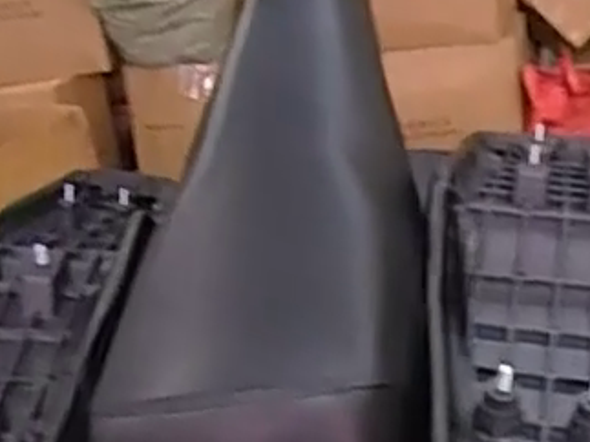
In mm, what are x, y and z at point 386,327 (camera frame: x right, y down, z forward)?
(48, 57, 597)

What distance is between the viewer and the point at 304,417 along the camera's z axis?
1.770ft

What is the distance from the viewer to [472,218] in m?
0.734

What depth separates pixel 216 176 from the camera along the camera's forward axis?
77.0 centimetres

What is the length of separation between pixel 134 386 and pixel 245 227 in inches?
7.31

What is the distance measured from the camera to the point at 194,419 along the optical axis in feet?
1.756

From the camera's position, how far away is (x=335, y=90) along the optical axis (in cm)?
77.0

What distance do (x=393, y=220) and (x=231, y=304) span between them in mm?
132

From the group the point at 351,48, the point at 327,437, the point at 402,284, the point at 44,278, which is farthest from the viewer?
the point at 351,48

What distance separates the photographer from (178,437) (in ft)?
1.758

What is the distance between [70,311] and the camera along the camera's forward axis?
74.5 cm

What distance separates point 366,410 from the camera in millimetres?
546

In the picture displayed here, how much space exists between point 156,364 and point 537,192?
0.284 metres

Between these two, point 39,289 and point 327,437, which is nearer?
point 327,437

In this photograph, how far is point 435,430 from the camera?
576mm

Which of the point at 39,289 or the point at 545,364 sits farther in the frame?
the point at 39,289

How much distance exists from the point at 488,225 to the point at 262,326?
16.5 centimetres

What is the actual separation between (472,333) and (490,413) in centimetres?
7.5

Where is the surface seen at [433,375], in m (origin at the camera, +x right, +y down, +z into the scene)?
(0.076, 0.084, 0.614)

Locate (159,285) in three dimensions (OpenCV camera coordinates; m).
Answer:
(-0.084, 0.040, 0.700)

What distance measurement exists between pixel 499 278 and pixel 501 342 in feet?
0.200

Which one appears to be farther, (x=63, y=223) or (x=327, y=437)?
(x=63, y=223)

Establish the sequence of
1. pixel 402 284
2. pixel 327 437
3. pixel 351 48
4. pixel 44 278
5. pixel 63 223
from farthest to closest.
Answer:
pixel 63 223
pixel 351 48
pixel 44 278
pixel 402 284
pixel 327 437
